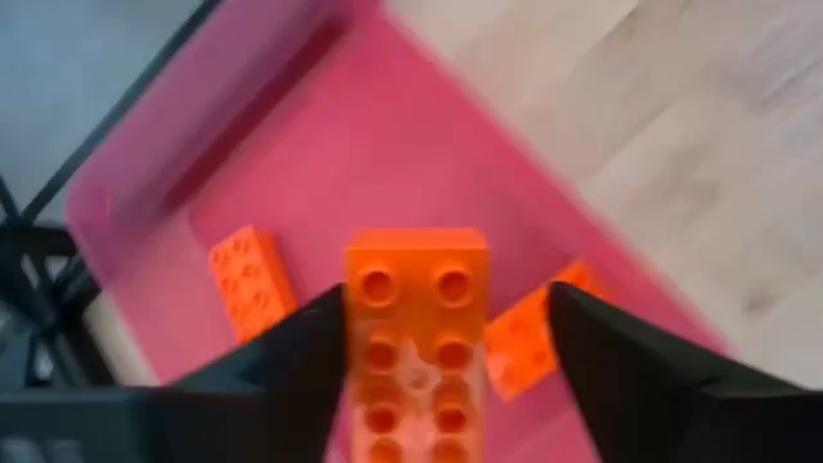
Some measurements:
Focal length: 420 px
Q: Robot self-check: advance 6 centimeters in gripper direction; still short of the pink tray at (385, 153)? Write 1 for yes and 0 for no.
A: 1
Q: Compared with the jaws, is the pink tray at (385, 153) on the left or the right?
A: left
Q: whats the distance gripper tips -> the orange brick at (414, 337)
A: 0.7 inches
